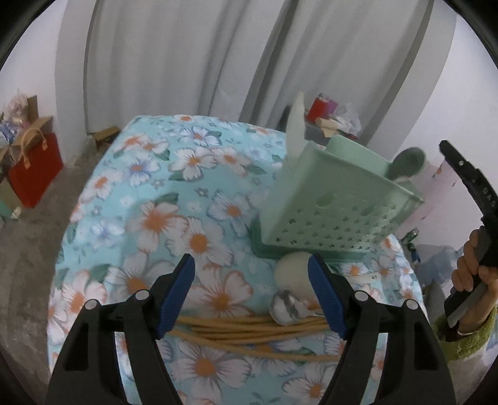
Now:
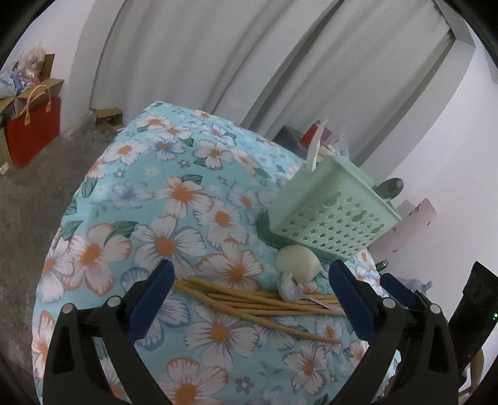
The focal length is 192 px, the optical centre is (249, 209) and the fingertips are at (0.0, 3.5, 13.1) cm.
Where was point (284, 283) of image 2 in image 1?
[279, 304]
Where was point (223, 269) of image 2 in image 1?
[202, 301]
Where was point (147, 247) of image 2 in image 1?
[120, 291]
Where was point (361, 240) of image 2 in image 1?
[379, 232]
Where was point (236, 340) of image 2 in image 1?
[224, 373]
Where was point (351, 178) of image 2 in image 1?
[346, 166]
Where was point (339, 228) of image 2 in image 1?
[347, 226]
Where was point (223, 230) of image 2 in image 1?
[200, 256]
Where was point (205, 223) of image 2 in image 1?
[179, 252]
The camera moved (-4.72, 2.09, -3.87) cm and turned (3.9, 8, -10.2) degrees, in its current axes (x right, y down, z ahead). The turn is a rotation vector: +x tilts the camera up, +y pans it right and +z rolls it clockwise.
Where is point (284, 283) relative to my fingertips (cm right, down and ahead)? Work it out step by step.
In image 1: (279, 304)
Lens distortion: significant, but it mostly cancels in the depth
Without the rotation = (279, 304) rotated by (-3.9, -8, 10.2) degrees = (234, 322)
Shift in x = 234 − 284 = -50 px
Pixels from centre = 234 − 249 = -15 px
Depth = (focal length × move right − pixels from centre × move ahead) ÷ shift = (192 × (-4.72) − (-15) × (-3.87)) ÷ (-50) = (-906.24 − 58.05) ÷ (-50) = -964.29 ÷ (-50) = 19.3 cm
Right of the camera ≈ 3.8 cm
Down from the camera ≈ 8.0 cm
Offset = (right, down, depth) − fingertips = (3.8, 8.0, 19.3) − (0.0, 3.5, 13.1) = (3.8, 4.5, 6.2) cm
Between the fingers? no
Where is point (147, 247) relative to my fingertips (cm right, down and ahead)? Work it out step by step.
In image 1: (120, 291)
Lens distortion: too large to triangulate
Depth by eye ≈ 13.8 cm
Right of the camera ≈ -8.3 cm
Down from the camera ≈ 3.1 cm
Offset = (right, down, depth) − fingertips = (-8.3, 3.1, 13.8) − (0.0, 3.5, 13.1) = (-8.3, -0.4, 0.7) cm
Between the fingers? no
